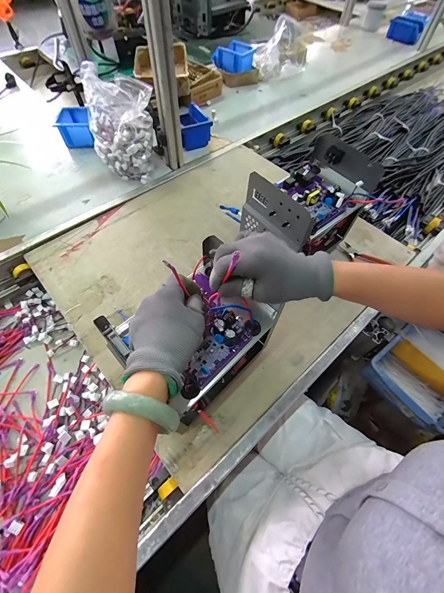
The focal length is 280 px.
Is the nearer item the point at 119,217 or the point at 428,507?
the point at 428,507

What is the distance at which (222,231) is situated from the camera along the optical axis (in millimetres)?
664

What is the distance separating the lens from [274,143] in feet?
3.134

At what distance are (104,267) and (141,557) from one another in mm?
500

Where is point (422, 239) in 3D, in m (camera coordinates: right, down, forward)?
(0.557, -0.160, 0.767)

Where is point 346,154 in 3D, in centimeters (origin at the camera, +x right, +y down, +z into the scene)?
(24.1, -27.4, 53.1)

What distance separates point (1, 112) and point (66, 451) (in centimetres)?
115.9

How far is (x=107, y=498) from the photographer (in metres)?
0.199

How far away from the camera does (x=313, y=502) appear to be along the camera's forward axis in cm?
39.8

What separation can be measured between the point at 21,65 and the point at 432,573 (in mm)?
1874

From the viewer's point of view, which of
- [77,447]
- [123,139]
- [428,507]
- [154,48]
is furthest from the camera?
[123,139]

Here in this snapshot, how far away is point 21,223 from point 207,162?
20.61 inches

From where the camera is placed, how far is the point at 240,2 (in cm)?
132.7

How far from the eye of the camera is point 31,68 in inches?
46.69

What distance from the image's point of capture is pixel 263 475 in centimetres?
50.7

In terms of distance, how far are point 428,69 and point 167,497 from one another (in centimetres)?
206.1

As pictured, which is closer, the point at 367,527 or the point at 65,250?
the point at 367,527

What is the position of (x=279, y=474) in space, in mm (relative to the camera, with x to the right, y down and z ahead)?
(108, 333, 516)

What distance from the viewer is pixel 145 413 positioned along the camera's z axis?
227mm

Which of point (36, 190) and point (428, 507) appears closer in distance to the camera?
point (428, 507)

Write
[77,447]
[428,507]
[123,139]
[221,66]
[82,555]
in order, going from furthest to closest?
[221,66], [123,139], [77,447], [428,507], [82,555]

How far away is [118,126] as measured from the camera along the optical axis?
668 millimetres

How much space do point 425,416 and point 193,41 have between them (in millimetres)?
1688
